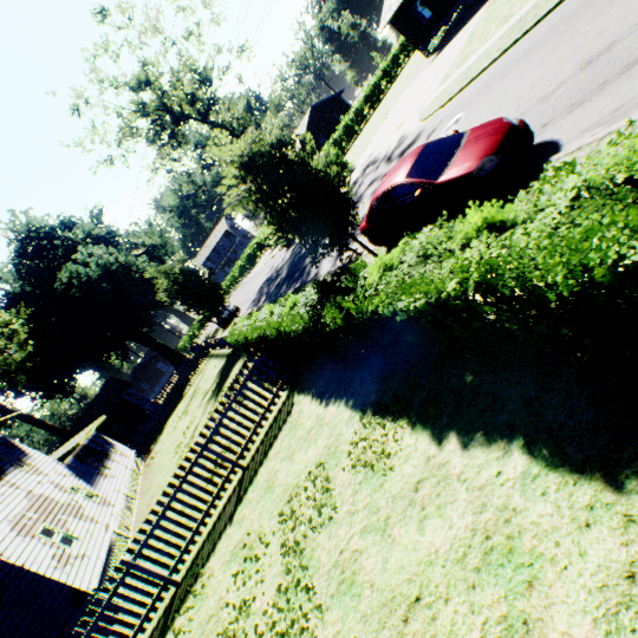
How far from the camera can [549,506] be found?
3.57m

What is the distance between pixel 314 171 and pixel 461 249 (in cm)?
618

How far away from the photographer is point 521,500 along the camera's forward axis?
383 cm

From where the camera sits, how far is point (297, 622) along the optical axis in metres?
5.50

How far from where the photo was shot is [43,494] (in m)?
16.8

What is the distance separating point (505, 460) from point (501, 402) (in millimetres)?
749

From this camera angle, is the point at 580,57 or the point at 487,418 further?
the point at 580,57

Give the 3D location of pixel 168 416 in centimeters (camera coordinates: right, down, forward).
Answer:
(-1392, 898, 3565)

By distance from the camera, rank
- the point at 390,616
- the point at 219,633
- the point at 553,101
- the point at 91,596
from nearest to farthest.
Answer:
the point at 390,616
the point at 219,633
the point at 553,101
the point at 91,596

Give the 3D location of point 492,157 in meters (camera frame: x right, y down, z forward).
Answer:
(3.32, -3.10, 7.08)

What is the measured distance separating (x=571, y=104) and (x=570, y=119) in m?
0.59

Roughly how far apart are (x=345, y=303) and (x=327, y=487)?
11.0ft

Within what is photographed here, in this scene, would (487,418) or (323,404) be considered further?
(323,404)

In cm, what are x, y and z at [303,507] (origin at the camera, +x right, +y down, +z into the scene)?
(-29, 349, 717)

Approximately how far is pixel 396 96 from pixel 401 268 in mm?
36630

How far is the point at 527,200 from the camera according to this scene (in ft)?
12.1

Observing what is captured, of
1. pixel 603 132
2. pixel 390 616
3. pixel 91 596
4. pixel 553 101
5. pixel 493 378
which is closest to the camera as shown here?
pixel 390 616

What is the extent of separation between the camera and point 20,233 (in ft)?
157

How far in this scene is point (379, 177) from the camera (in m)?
18.9

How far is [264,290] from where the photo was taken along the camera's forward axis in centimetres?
3173

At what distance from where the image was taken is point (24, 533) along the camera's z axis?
13654 millimetres

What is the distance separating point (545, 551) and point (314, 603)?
3442 mm

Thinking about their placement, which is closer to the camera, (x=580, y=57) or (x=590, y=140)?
(x=590, y=140)
